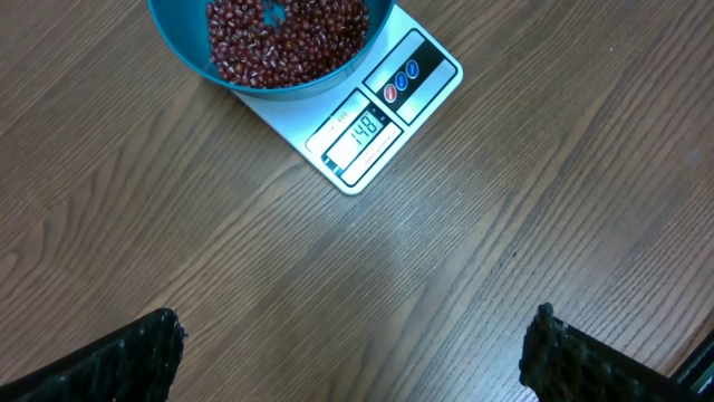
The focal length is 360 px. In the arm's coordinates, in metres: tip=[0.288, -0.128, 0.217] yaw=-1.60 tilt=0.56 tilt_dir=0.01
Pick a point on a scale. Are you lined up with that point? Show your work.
Scale: at (379, 124)
Going straight down, the gripper lands at: (364, 267)
Offset right in the image ≈ 0.012 m
Offset up in the image ≈ 0.123 m
Image right, in the arm's axes = (cos(yaw), sin(yaw)) = (cos(-1.60), sin(-1.60)) = (-0.029, -1.000)
Image up, in the arm's axes = (-sin(yaw), cos(yaw)) = (1.000, -0.029)
Move = offset right × image right + offset up × image up = 0.012 × (-0.029, -1.000) + 0.123 × (1.000, -0.029) = (0.123, -0.016) m
Goal = tip + move = (0.288, -0.128) + (0.123, -0.016) = (0.411, -0.144) m
Length of the move = √(0.123² + (-0.016)²) = 0.124 m
Lined up (within 0.02 m)? 0.124 ≥ 0.02, so no
